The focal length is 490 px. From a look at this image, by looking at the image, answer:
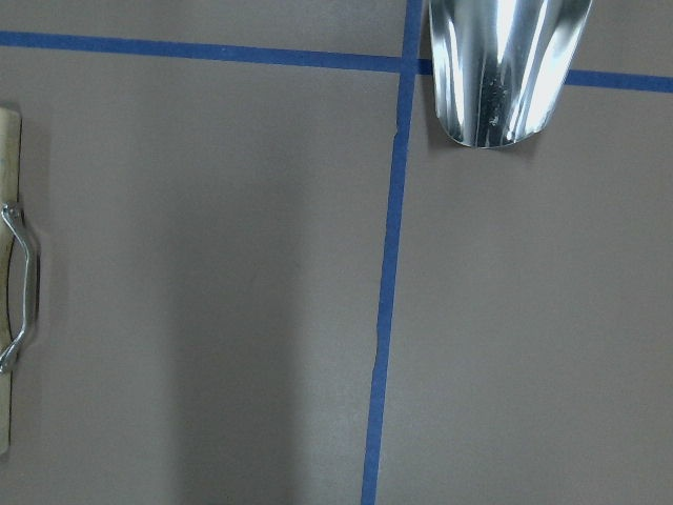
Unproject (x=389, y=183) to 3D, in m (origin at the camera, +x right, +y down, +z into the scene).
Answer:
(0.035, -0.045, 0.325)

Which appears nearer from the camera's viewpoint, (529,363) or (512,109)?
(512,109)

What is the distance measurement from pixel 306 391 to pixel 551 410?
16.8 centimetres

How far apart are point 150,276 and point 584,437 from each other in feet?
1.042

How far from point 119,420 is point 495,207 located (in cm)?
30.0

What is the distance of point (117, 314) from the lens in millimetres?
339

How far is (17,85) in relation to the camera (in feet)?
1.086

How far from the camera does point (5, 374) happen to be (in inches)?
13.31

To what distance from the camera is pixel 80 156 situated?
332 mm

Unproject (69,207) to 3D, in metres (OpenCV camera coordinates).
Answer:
(-0.185, -0.030, 0.335)

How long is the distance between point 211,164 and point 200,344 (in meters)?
0.124

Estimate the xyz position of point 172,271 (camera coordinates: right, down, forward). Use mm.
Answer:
(-114, 15, 335)

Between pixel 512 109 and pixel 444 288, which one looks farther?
pixel 444 288

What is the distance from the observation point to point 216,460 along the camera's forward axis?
1.127 ft

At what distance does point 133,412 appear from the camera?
34.3 centimetres

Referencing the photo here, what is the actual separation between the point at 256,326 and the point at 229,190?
0.311 ft

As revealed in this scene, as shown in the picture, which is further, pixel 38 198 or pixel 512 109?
pixel 38 198

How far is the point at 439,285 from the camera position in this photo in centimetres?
32.9

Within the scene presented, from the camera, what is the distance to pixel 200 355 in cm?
33.9

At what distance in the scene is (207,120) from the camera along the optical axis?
1.074ft

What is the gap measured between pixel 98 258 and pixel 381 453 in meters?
0.239
